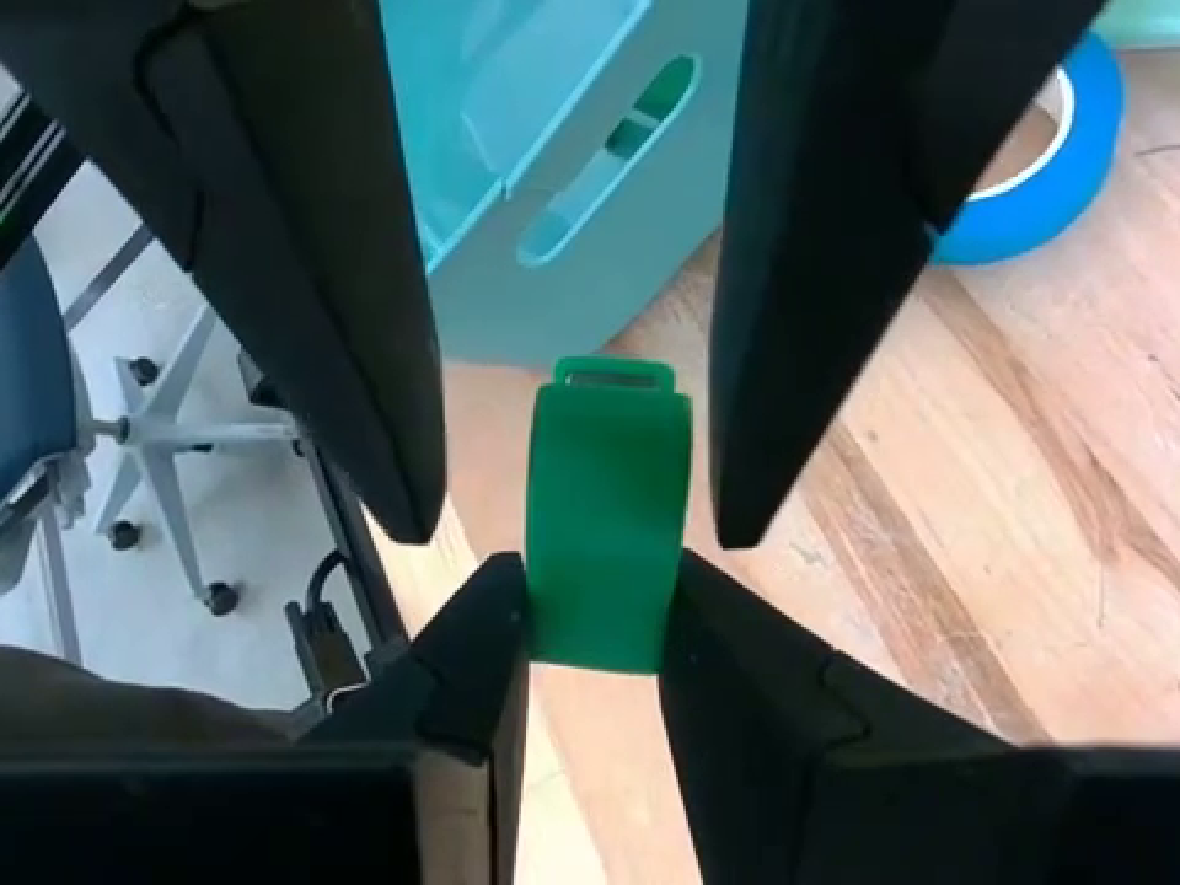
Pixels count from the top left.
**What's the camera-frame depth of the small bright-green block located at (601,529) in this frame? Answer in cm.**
In camera coordinates, the small bright-green block located at (601,529) has a depth of 9 cm.

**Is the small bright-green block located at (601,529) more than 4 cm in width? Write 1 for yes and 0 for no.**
0

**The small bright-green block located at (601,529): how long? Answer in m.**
The estimate for the length of the small bright-green block located at (601,529) is 0.04 m.

